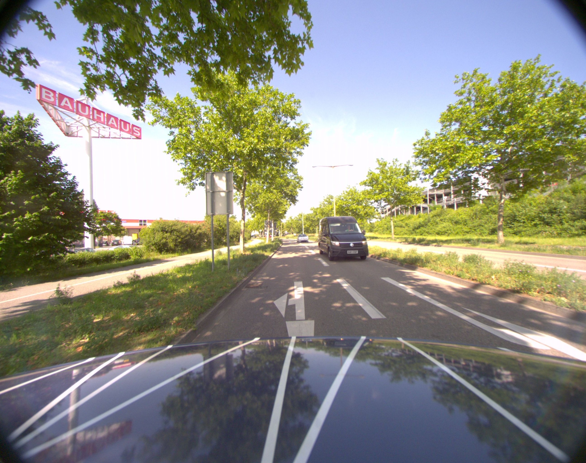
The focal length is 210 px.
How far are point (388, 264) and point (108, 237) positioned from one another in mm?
91862

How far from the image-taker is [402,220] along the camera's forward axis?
60.7m

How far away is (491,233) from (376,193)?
14941 mm

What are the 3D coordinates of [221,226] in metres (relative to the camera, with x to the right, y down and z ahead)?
(-10.69, -1.10, 30.43)

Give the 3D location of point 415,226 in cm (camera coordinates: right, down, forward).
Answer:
(2589, -155, 4398)

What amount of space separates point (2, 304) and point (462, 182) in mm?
26657

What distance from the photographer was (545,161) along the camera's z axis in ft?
40.6

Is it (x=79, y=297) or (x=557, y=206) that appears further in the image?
(x=557, y=206)

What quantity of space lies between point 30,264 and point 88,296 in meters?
4.89

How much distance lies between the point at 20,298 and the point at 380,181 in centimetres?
3083

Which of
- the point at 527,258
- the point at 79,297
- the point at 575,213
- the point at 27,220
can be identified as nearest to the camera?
the point at 79,297

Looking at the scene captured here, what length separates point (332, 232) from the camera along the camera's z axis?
13.9 m

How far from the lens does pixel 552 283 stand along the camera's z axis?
14.9 ft

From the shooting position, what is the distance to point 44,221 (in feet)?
25.0

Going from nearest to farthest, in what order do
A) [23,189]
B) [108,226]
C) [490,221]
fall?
[23,189] < [490,221] < [108,226]

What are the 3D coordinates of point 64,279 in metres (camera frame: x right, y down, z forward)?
(-9.56, 1.91, 8.55)

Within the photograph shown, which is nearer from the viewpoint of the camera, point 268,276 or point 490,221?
point 268,276

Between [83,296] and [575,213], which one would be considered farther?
[575,213]

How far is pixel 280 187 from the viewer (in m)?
28.2

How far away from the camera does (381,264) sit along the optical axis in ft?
33.3

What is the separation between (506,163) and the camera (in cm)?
1409

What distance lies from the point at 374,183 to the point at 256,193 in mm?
17856

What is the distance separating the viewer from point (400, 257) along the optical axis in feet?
32.8
